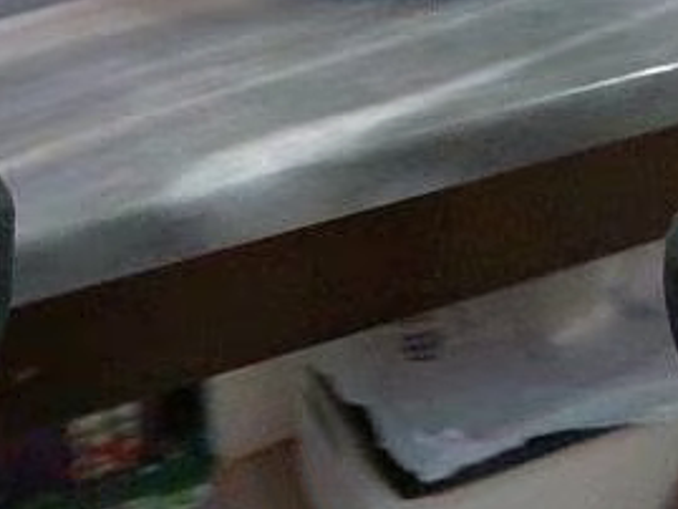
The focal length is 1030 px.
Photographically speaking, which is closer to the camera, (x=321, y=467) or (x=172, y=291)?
(x=172, y=291)

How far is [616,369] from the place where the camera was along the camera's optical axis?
76.0 cm

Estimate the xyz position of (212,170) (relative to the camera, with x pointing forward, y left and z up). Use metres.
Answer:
(0.189, 0.024, 0.016)

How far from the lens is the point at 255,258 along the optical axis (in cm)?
20.4

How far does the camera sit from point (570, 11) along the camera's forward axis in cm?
23.4

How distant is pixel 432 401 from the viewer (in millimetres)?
730

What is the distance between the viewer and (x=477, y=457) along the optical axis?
2.364 feet

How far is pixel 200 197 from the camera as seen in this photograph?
0.188 metres

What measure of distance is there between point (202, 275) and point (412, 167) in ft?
0.154

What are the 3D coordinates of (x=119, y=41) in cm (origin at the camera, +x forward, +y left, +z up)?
(22.2, 4.9, 4.7)

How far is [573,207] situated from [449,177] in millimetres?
38

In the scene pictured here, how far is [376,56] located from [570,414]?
568 millimetres

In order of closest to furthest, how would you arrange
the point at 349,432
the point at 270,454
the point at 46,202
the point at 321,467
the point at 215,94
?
the point at 46,202 < the point at 215,94 < the point at 349,432 < the point at 321,467 < the point at 270,454

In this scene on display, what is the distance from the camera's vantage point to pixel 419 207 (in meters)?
0.213

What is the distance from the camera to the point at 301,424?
0.878 metres

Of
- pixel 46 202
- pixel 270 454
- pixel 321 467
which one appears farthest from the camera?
pixel 270 454

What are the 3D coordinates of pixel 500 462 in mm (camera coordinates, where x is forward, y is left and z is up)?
(747, -112, -145)

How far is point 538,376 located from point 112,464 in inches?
16.27

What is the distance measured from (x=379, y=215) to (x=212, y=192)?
38 mm

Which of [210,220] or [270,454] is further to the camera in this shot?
[270,454]

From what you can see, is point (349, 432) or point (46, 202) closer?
point (46, 202)

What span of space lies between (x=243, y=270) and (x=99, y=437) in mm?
756

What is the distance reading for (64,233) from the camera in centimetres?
18.0
